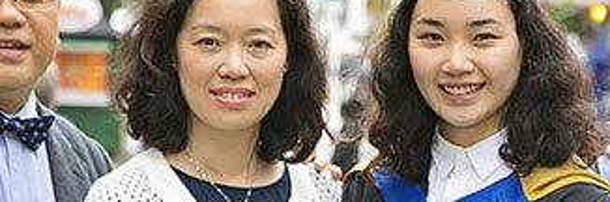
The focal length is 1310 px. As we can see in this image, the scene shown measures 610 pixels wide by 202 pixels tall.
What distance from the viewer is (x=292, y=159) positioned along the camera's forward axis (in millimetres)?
3093

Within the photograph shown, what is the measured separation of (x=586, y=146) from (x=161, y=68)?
0.97 m

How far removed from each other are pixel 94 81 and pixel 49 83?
329 inches

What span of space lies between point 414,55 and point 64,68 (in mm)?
13068

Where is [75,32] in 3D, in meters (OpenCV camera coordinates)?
(-2.78, -0.83, 16.05)

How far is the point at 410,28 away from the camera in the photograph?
3.03 meters

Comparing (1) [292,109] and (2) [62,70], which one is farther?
(2) [62,70]

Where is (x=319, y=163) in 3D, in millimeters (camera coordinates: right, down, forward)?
(34, 150, 3152)

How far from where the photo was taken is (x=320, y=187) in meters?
3.10

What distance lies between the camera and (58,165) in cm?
306

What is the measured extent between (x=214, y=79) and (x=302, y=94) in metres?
0.31

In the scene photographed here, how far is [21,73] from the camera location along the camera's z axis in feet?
9.50

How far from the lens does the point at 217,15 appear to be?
113 inches

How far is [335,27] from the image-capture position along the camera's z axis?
51451 mm

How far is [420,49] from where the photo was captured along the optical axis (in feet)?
9.63

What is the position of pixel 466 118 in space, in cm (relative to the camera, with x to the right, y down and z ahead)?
(36, 4, 288)

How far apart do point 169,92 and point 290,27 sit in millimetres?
315

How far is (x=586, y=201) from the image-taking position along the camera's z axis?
9.09 ft

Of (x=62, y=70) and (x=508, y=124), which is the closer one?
(x=508, y=124)

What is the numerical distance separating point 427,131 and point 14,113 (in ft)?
3.12

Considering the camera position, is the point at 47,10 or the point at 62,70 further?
the point at 62,70
